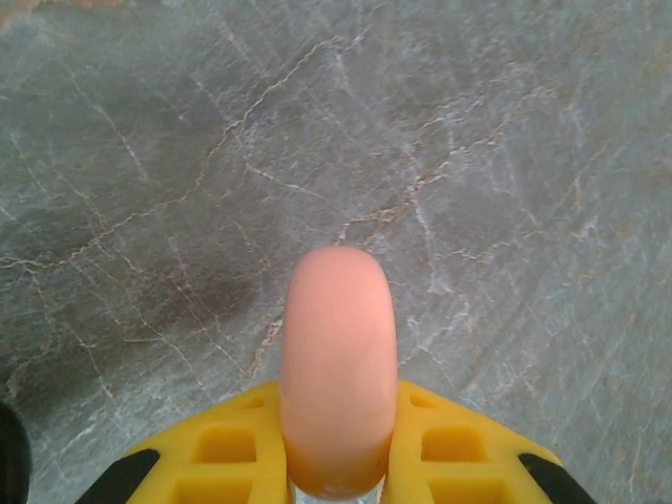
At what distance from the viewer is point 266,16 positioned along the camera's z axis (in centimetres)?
13.0

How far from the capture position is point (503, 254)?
0.203 metres

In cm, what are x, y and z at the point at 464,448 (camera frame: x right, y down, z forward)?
(2.2, 3.3, 6.8)

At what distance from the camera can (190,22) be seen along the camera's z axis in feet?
0.384

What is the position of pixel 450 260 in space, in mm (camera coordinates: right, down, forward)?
(53, 3, 181)

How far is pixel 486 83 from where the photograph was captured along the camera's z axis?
7.70 inches

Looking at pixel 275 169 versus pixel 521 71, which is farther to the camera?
pixel 521 71

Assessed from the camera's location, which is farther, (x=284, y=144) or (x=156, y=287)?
(x=284, y=144)

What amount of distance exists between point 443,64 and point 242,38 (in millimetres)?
94

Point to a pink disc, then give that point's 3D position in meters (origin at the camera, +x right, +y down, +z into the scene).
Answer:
[338,368], at (0.001, 0.018, 0.063)

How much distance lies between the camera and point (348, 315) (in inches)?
2.65

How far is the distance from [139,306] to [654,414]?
0.384m

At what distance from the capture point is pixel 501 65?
0.202 m

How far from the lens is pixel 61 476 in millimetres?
100

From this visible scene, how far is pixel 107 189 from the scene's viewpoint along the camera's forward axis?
105 millimetres

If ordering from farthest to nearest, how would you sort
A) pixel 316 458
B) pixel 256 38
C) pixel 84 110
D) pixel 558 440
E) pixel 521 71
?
pixel 558 440
pixel 521 71
pixel 256 38
pixel 84 110
pixel 316 458

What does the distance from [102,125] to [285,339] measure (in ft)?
0.255

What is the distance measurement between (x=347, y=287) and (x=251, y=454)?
0.106 feet
